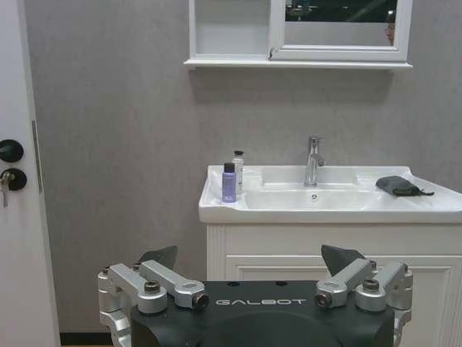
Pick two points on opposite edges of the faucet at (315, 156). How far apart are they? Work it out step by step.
Real size ≈ 18.9 cm
Edges: (312, 186), (318, 137)
Size in the image = sqrt((318 - 312)^2 + (186 - 137)^2) = 49 px
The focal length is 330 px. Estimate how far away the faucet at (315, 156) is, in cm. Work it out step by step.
Depth = focal length * real size / size in the image = 330 * 18.9 / 49 = 127.3 cm
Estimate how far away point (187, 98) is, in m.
1.251
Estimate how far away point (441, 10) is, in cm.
120.4
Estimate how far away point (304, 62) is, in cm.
112.3
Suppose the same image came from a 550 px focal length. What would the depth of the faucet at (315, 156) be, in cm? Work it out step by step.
Depth = focal length * real size / size in the image = 550 * 18.9 / 49 = 212.1 cm
